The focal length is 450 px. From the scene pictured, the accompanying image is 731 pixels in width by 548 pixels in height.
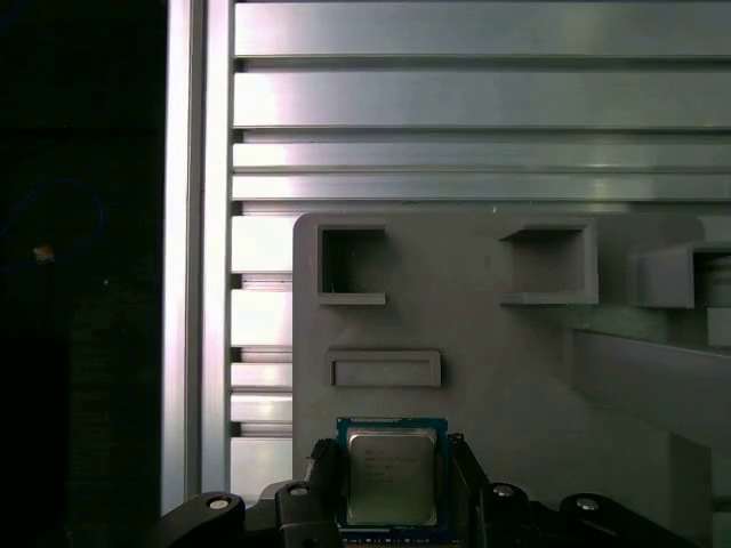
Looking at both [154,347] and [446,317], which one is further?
[154,347]

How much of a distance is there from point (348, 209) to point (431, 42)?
103mm

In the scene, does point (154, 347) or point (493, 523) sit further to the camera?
point (154, 347)

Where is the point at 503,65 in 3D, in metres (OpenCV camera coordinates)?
(0.076, -0.118, 0.248)

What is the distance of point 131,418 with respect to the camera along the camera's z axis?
107.8cm

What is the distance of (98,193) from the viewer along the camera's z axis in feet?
3.621

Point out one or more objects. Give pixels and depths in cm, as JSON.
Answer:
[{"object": "grey tray", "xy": [490, 344], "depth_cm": 23.5}, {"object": "cpu", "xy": [391, 473], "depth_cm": 14.3}, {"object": "slatted table", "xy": [457, 90], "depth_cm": 24.8}]

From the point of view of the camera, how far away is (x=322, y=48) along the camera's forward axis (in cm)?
24.9

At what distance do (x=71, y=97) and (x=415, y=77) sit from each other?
1.204m

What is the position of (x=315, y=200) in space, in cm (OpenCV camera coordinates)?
(-2.7, -4.3, 24.7)

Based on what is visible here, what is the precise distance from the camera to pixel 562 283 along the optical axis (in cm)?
21.8

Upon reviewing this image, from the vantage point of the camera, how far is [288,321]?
0.803 ft

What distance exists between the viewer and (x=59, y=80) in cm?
111.8

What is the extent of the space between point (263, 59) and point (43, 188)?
113.3cm

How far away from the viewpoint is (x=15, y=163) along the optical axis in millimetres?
1106

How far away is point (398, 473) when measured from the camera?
5.64 inches

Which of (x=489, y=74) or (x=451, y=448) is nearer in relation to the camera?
(x=451, y=448)

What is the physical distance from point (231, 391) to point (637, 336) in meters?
0.218
